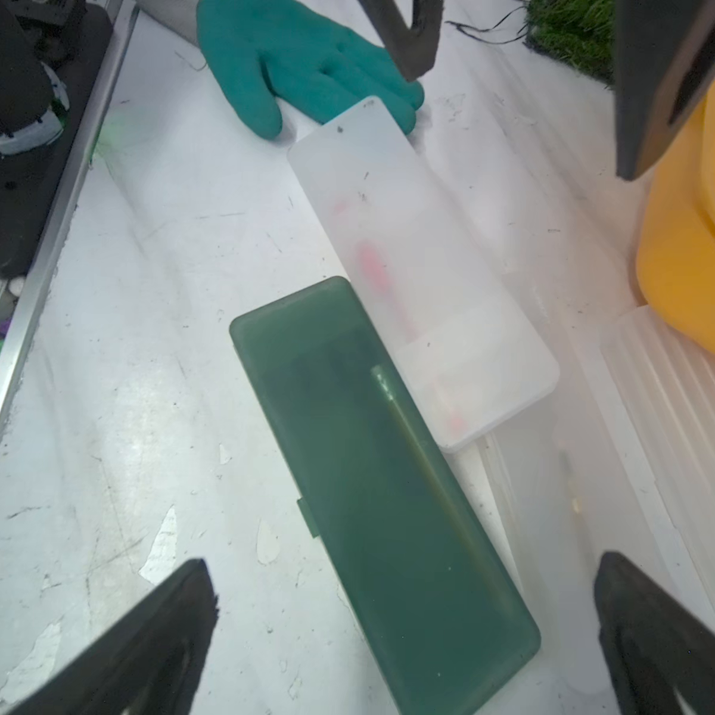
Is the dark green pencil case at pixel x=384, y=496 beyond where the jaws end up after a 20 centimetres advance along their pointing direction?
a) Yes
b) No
b) No
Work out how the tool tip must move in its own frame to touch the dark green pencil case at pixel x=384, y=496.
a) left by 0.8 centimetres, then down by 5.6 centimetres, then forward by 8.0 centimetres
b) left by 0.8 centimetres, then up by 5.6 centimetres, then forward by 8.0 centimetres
a) left by 0.8 centimetres, then down by 5.6 centimetres, then forward by 8.0 centimetres
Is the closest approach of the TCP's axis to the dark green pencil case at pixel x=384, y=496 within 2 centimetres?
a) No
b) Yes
a) No
